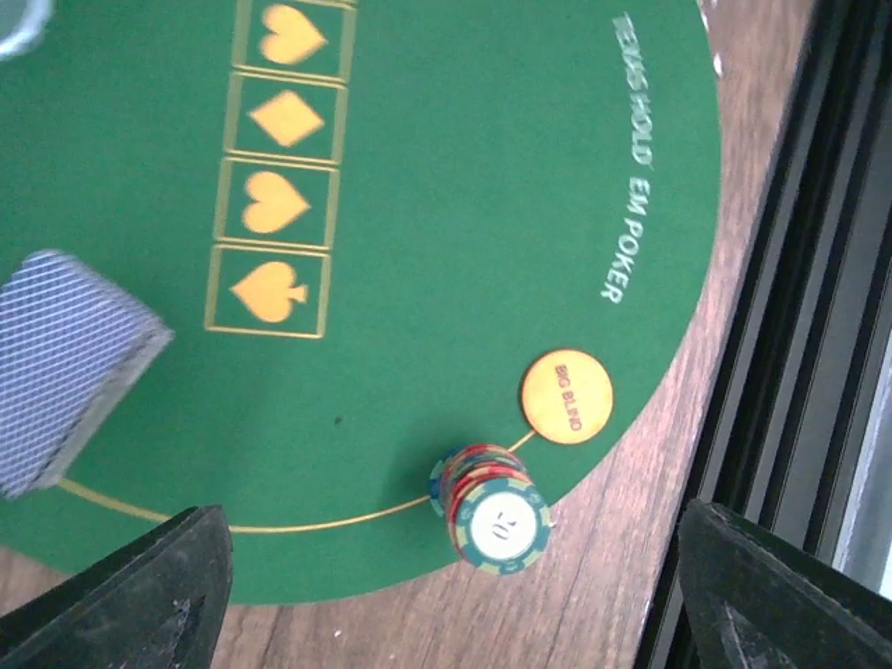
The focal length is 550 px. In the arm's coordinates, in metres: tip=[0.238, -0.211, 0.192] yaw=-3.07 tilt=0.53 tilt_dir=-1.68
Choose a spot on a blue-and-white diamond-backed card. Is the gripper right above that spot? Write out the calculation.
Blue-and-white diamond-backed card: at (78, 340)
Where the gripper would land: (416, 441)
Offset right in the picture ≈ -0.144 m
Offset up in the picture ≈ 0.047 m
Picture right, in the arm's axes = (cos(yaw), sin(yaw)) = (cos(-3.07), sin(-3.07)) = (-0.997, -0.072)
Picture up, in the arm's axes = (-sin(yaw), cos(yaw)) = (0.072, -0.997)
Move = offset right · picture right + offset up · picture up = -0.144 · (-0.997, -0.072) + 0.047 · (0.072, -0.997) = (0.147, -0.036) m
New position = tip + move = (0.238, -0.211) + (0.147, -0.036) = (0.385, -0.247) m
Length of the move = √(0.147² + (-0.036)²) = 0.151 m
Lined up (within 0.02 m)? 0.151 ≥ 0.02, so no
